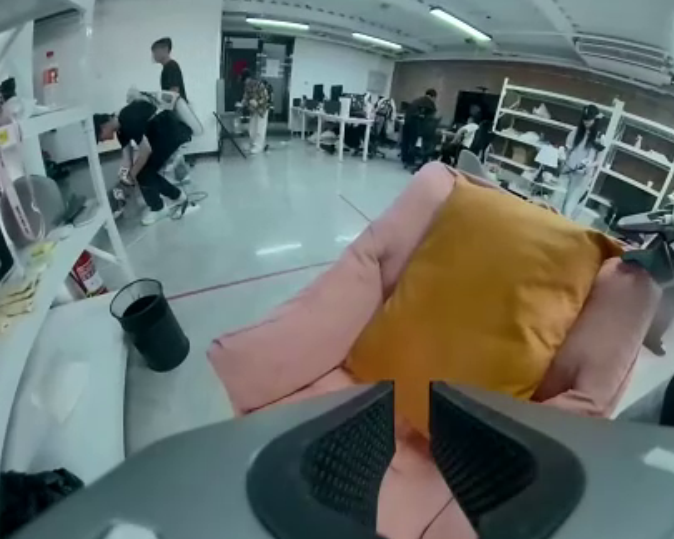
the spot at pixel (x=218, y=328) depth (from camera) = 1.3 m
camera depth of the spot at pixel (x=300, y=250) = 1.9 m
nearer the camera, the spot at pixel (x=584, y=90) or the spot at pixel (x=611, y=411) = the spot at pixel (x=611, y=411)
